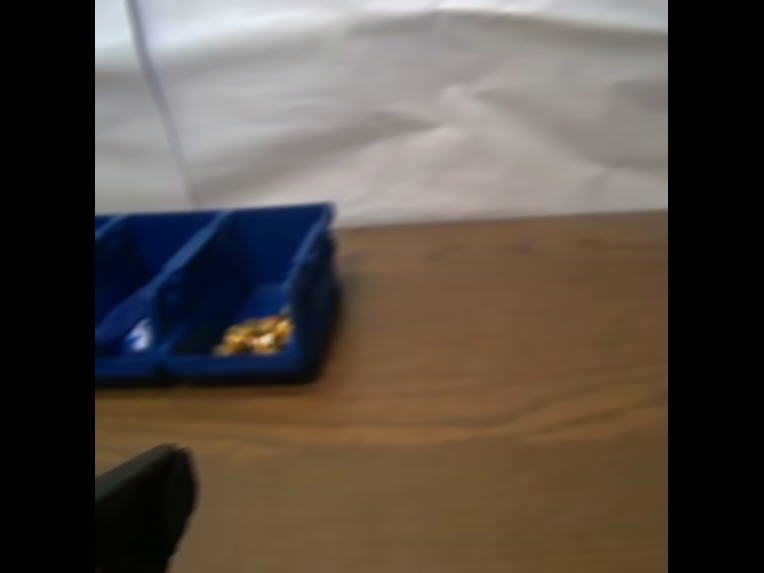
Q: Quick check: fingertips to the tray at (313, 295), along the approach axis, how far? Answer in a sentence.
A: Projected onto the approach axis, the distance from the fingertips to the tray at (313, 295) comes to 27.5 centimeters.
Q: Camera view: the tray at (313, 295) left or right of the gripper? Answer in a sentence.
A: Horizontally, the tray at (313, 295) is offset from the gripper to the left.
